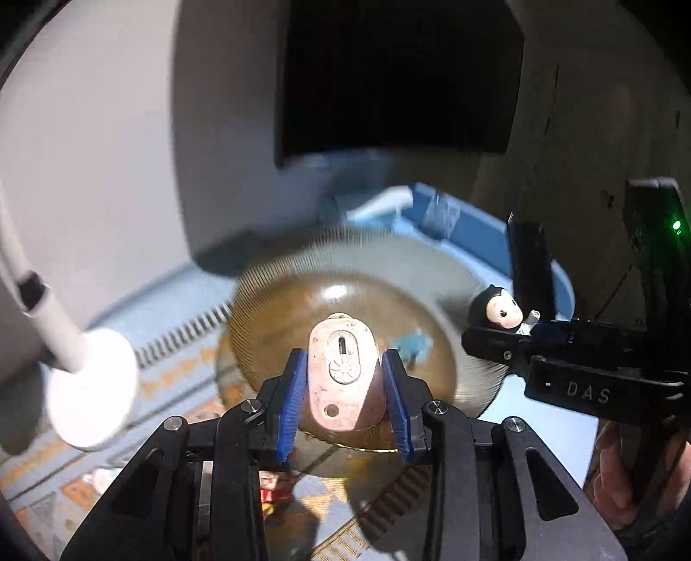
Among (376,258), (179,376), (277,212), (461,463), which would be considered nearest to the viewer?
(461,463)

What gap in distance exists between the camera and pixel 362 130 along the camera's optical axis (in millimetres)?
281

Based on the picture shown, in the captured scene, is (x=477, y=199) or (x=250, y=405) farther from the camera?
(x=477, y=199)

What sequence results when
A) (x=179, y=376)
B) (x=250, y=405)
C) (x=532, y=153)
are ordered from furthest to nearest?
(x=532, y=153) → (x=179, y=376) → (x=250, y=405)

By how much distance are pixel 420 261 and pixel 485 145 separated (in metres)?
0.533

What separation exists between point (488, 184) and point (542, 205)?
0.860 metres

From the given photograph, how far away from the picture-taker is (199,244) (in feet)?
1.061

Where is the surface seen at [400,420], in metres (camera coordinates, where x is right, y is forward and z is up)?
(0.019, 0.076, -0.042)

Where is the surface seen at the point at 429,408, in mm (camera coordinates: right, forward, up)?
(28, 75, -38)

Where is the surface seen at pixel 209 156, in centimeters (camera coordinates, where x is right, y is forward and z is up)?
(-16.2, 26.5, 16.0)

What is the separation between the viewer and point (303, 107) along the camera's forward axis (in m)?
0.213

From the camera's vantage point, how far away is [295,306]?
0.297m

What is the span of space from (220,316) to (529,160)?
1.958 metres

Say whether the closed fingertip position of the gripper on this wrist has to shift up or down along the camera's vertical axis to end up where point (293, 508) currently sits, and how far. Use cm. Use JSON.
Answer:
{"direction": "down", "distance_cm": 13.9}

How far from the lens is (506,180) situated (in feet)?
4.061

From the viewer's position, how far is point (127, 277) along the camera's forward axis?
25.8cm

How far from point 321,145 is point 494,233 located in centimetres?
33.3

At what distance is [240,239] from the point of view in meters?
0.367

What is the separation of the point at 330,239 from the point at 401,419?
27.6cm

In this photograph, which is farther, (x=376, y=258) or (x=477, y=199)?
(x=477, y=199)

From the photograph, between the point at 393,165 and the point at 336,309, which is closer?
the point at 336,309

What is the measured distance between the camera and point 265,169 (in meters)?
0.335

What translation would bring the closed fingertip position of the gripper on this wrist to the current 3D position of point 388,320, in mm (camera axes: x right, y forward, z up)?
(56, 184, -4)

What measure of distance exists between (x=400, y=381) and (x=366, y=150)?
30.1cm

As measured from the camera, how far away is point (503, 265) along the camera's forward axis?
421 millimetres

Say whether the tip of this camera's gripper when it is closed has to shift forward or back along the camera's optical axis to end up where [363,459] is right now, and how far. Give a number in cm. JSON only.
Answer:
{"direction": "forward", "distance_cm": 6.1}

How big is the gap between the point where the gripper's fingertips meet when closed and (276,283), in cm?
17.3
